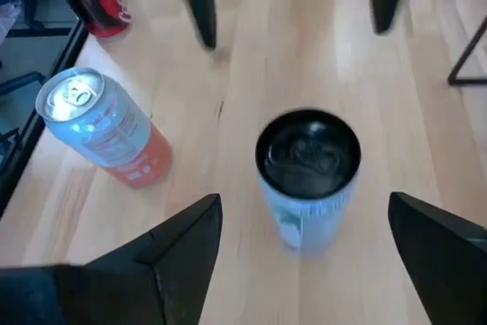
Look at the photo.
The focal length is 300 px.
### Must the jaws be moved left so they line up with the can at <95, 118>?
Yep

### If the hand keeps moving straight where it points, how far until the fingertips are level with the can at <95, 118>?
About 12.7 cm

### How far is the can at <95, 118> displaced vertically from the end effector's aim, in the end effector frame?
Up 0.8 cm

